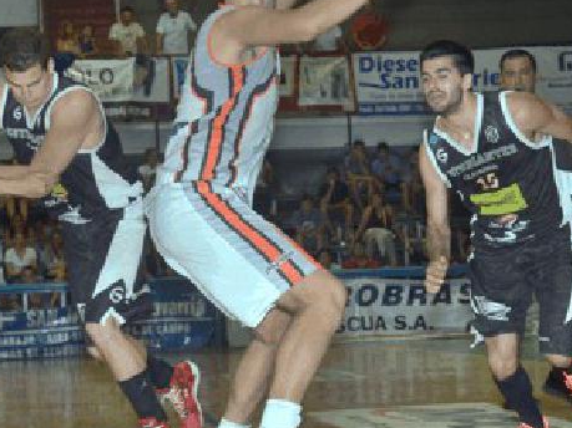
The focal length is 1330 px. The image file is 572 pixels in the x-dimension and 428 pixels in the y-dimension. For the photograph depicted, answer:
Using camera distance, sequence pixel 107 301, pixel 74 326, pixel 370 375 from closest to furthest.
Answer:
pixel 107 301 → pixel 370 375 → pixel 74 326

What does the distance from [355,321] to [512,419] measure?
9979mm

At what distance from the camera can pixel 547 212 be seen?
22.1ft

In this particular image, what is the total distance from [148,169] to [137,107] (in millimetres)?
1159

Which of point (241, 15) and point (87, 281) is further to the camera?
point (87, 281)

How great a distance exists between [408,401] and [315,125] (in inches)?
463

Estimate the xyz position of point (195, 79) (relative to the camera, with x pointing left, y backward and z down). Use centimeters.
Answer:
(36, -520, -53)

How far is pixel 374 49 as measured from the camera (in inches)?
805

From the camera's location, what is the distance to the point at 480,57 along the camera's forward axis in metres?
19.6

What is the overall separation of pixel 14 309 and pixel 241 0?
12.4 m

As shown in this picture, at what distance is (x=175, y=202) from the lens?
5250 mm

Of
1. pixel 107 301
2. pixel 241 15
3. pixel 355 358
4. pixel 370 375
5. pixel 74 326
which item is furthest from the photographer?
pixel 74 326

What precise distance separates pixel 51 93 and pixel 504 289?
2.42 metres

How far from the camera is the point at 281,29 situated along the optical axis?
4.72 m

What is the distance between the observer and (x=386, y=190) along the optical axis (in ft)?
62.8

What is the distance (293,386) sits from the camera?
507cm

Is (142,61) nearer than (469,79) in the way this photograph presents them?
No

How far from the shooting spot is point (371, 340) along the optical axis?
1729cm

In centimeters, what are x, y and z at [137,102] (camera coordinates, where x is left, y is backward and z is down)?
(210, -1884, -158)

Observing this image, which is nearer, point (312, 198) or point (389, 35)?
point (312, 198)

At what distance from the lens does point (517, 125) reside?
21.4 ft

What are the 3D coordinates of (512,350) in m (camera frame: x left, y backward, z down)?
(-1.11, -6.52, 0.67)

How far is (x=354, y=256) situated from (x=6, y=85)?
11.7 m
